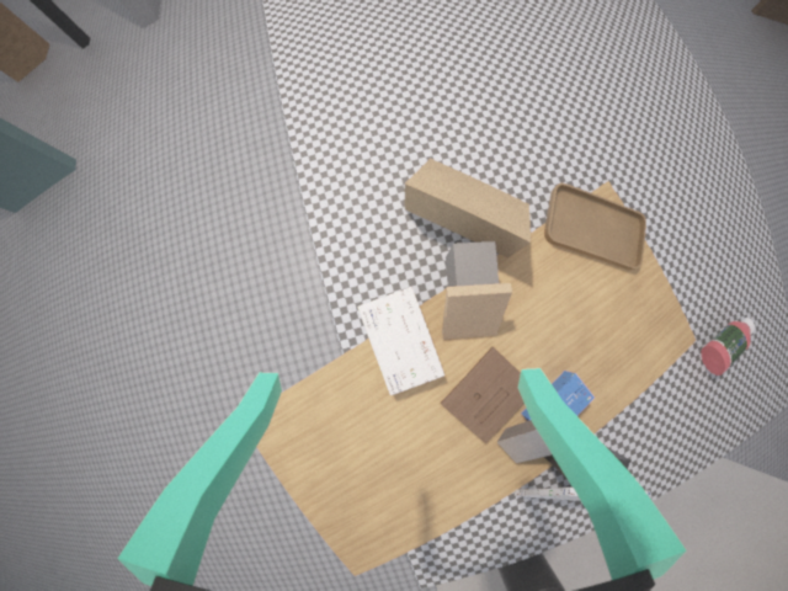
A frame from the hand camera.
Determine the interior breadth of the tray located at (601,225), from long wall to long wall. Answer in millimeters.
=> Approx. 83 mm
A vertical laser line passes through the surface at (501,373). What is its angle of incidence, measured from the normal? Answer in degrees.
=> Approx. 0°
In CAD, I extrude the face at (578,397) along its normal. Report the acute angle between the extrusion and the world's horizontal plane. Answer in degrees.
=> Approx. 90°
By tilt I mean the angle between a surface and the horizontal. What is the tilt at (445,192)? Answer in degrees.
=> Approx. 48°
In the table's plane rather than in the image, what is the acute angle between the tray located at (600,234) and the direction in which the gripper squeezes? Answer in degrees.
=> Approx. 16°
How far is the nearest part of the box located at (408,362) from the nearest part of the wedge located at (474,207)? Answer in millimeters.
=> Approx. 93 mm
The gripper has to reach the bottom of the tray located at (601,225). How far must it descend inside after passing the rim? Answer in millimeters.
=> Approx. 14 mm
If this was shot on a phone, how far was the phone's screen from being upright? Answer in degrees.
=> Approx. 85°
